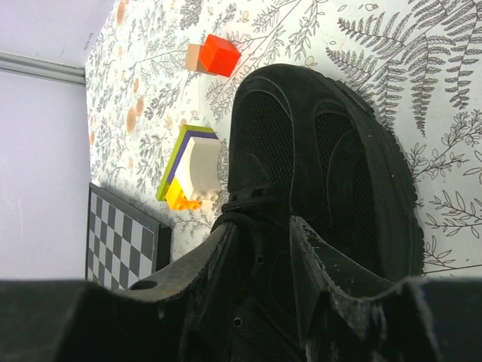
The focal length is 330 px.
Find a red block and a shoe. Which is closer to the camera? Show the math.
Red block: at (219, 56), depth ≈ 29.5 cm
Shoe: at (319, 170), depth ≈ 16.5 cm
Comparison: 16.5 < 29.5
Answer: shoe
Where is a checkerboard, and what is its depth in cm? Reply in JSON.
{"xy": [128, 237], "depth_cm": 45.5}
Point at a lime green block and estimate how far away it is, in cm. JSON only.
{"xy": [188, 127], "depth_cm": 31.6}
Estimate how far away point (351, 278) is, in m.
0.080
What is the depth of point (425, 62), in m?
0.179
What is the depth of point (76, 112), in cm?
78.1
